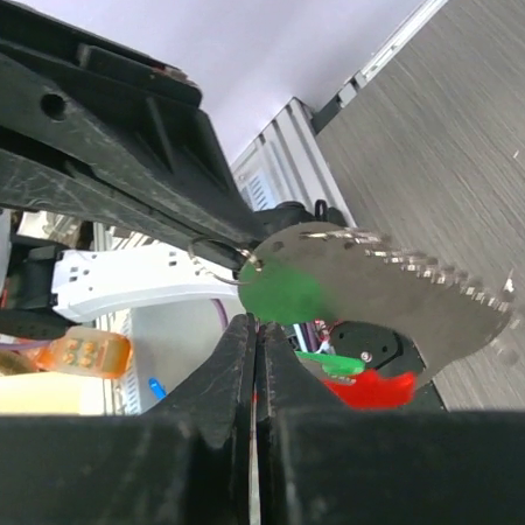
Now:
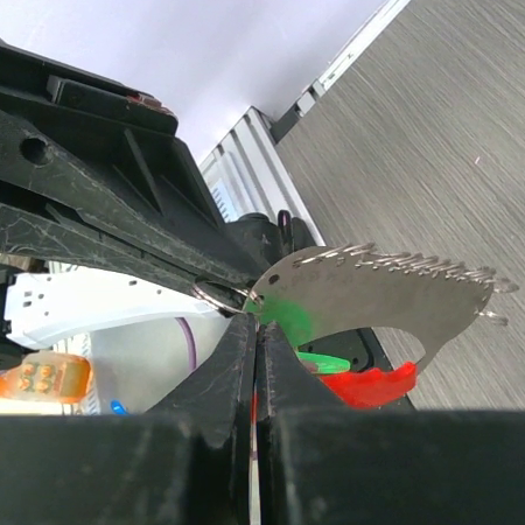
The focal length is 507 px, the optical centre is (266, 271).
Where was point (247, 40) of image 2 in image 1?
[291, 31]
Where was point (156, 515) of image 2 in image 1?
on the gripper
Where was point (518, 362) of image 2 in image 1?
out of view
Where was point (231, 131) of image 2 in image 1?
[273, 120]
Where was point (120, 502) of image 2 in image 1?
on the gripper
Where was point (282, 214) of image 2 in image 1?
[319, 203]
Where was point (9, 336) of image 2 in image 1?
[55, 308]
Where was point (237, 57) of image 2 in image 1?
[281, 48]
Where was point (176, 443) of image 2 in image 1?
on the gripper
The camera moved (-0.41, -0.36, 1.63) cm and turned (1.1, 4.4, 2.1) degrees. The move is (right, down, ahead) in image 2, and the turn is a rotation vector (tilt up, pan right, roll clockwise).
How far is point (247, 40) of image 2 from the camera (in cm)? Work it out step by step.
Match in image 1: (291, 31)
Lens distortion: small
Corrected for the turn = (291, 31) rotated by (-1.1, -4.4, -2.1) degrees = (243, 43)
Parallax in x = 243 - 247 = -4 px, too small to triangulate
Estimated depth ≈ 62.8 cm
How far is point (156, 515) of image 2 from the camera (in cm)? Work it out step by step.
Match in image 1: it moves with the camera, so can't triangulate
Estimated depth ≈ 3.2 cm
